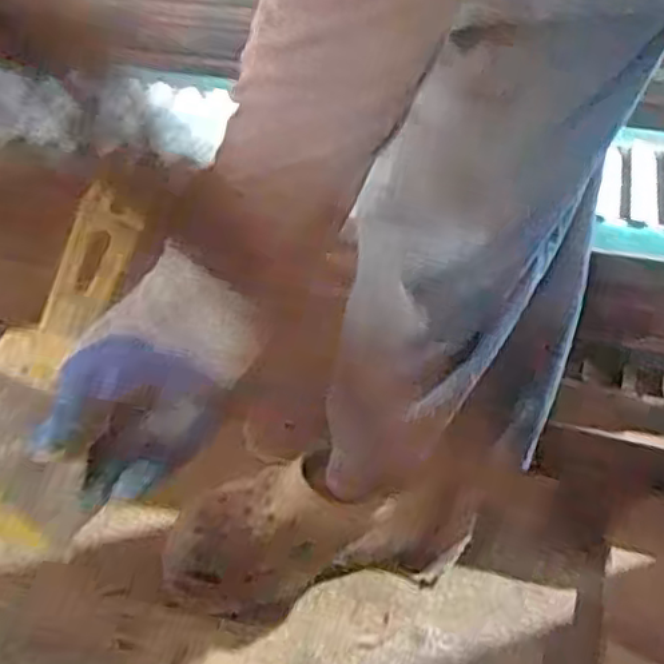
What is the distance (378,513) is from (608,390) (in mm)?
252

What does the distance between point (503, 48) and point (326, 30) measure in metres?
0.15

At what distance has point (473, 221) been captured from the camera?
51.7 centimetres

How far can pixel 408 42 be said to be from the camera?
350mm

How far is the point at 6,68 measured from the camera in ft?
3.91

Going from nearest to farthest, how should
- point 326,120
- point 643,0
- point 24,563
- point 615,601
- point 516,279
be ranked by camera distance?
point 326,120
point 643,0
point 516,279
point 615,601
point 24,563

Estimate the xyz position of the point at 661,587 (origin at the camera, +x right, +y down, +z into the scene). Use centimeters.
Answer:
(29.8, 22.8, 71.5)

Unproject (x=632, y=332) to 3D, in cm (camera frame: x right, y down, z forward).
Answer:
(30.0, 0.0, 77.2)

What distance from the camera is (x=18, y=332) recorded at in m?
0.45

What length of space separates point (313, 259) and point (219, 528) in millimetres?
460

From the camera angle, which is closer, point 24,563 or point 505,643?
point 505,643

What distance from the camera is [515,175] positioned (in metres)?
0.49

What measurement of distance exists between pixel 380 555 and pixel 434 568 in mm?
54

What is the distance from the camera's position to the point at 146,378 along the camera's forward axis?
399 millimetres

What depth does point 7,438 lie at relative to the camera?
1.474 feet

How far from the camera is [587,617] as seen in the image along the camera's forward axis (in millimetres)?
723

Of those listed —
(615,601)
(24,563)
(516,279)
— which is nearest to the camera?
(516,279)

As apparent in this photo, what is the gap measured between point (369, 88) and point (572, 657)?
0.56m

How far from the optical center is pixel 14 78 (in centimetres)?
120.9

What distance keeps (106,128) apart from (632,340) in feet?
3.16

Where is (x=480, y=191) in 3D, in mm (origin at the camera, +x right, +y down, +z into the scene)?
(95, -90, 499)

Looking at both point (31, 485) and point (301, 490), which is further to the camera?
point (301, 490)
